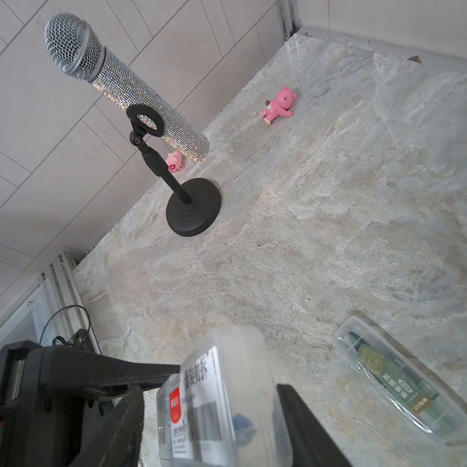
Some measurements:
Q: How far ahead, along the approach direction, is the microphone near x=85, y=60 from the gripper fingers? (in cm)
A: 26 centimeters.
Q: Sideways move to line up with the microphone near x=85, y=60, please. (in cm)
A: Left 13 centimeters.
Q: In the wrist image, what vertical offset does the microphone near x=85, y=60 have from the end effector's pointing axis? (in cm)
A: Up 13 centimeters.
